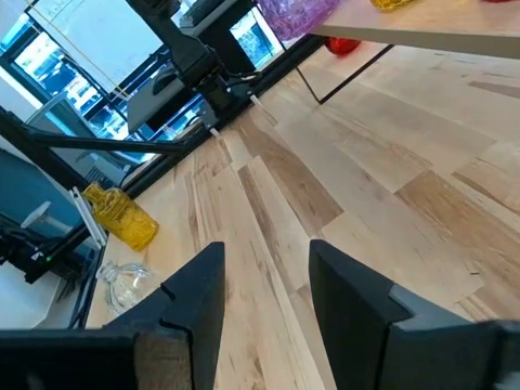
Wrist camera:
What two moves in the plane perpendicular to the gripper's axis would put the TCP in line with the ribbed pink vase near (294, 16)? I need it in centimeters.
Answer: It's 4.6 centimeters right and 9.9 centimeters up in the gripper's frame.
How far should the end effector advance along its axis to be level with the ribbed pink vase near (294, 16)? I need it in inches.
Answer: About 11.1 inches along the axis.
